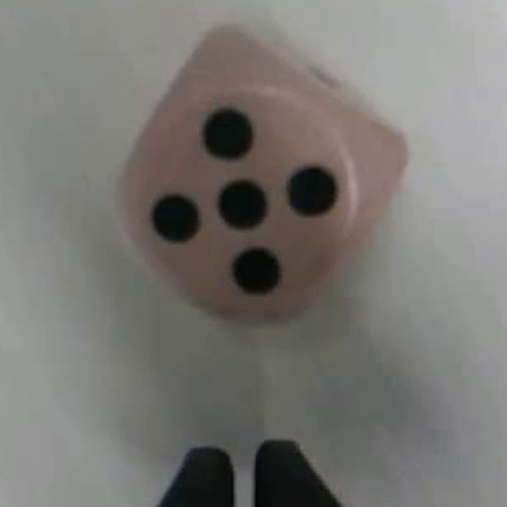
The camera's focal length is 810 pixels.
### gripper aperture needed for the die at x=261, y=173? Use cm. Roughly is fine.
3 centimetres

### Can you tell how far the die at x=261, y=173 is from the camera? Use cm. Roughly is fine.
10 centimetres

